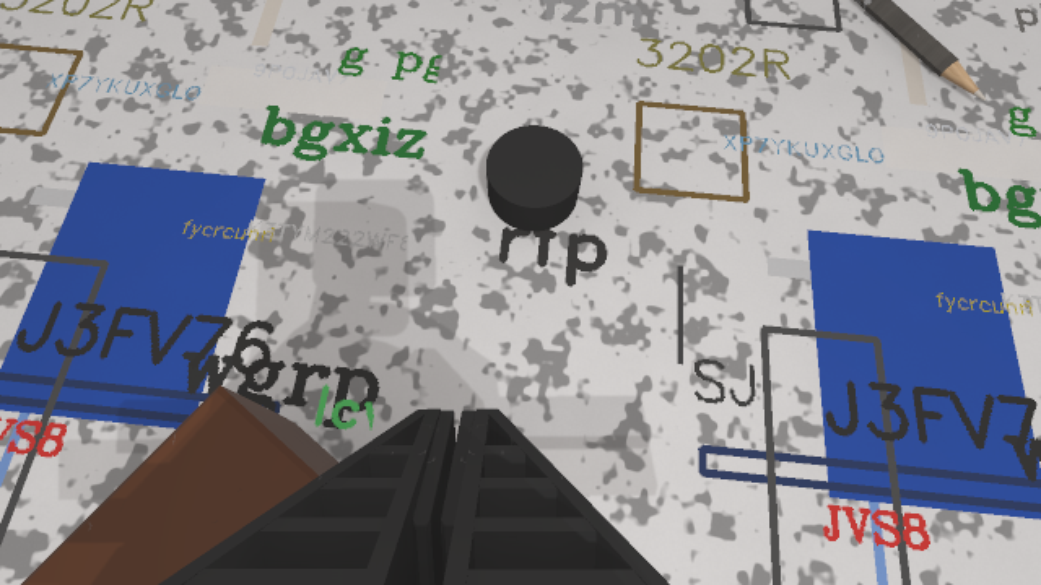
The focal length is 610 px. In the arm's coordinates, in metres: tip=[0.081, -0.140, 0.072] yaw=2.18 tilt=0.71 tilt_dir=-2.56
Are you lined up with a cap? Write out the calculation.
Cap: pixel (534, 177)
Where the gripper would land if lowered vertically: (482, 491)
Offset right in the picture ≈ 0.015 m
Offset up in the picture ≈ 0.087 m
Picture right, in the arm's axes = (cos(yaw), sin(yaw)) = (cos(2.18), sin(2.18)) = (-0.572, 0.820)
Picture up, in the arm's axes = (-sin(yaw), cos(yaw)) = (-0.820, -0.572)
Move = offset right * picture right + offset up * picture up = 0.015 * (-0.572, 0.820) + 0.087 * (-0.820, -0.572) = (-0.080, -0.037) m
Goal = tip + move = (0.081, -0.140) + (-0.080, -0.037) = (0.001, -0.177) m
Length of the move = sqrt((-0.080)^2 + (-0.037)^2) = 0.088 m
Lined up (within 0.02 m)? 0.088 >= 0.02, so no
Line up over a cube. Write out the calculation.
Cube: pixel (189, 496)
Where the gripper would land if lowered vertically: (482, 491)
Offset right in the picture ≈ -0.053 m
Offset up in the picture ≈ -0.004 m
Picture right, in the arm's axes = (cos(yaw), sin(yaw)) = (cos(2.18), sin(2.18)) = (-0.572, 0.820)
Picture up, in the arm's axes = (-sin(yaw), cos(yaw)) = (-0.820, -0.572)
Move = offset right * picture right + offset up * picture up = -0.053 * (-0.572, 0.820) + (-0.004) * (-0.820, -0.572) = (0.034, -0.041) m
Goal = tip + move = (0.081, -0.140) + (0.034, -0.041) = (0.115, -0.181) m
Length of the move = sqrt(0.034^2 + (-0.041)^2) = 0.053 m
Lined up before moving (within 0.02 m)? 0.053 >= 0.02, so no
